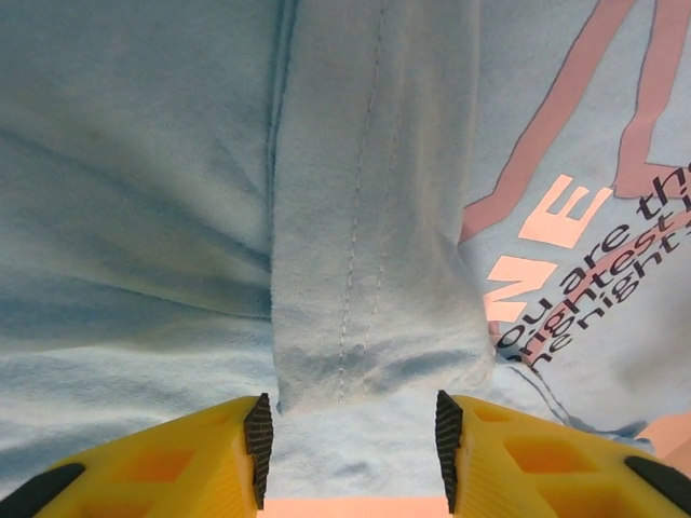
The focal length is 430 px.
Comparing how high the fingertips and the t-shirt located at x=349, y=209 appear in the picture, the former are lower.
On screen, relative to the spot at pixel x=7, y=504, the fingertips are higher.
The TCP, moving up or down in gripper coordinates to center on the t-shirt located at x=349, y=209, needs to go 40 mm up.
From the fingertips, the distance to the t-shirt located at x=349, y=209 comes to 46 mm.
